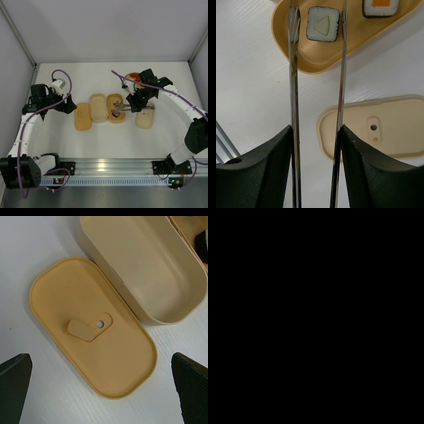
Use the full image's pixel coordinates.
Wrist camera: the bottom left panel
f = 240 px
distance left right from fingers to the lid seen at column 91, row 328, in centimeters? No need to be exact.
Left by 1 cm.
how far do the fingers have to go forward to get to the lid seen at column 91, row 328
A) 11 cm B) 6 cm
A
